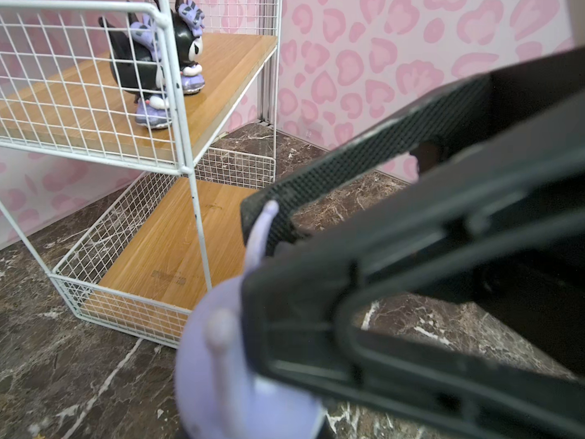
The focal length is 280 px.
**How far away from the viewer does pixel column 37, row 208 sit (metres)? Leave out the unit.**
0.431

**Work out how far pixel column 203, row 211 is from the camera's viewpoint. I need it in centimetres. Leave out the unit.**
47.2

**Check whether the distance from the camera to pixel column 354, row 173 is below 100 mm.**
Yes

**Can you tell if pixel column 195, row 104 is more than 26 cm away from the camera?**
No

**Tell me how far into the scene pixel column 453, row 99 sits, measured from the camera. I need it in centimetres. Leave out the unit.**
8.7

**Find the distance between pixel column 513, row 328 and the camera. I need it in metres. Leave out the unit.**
0.091

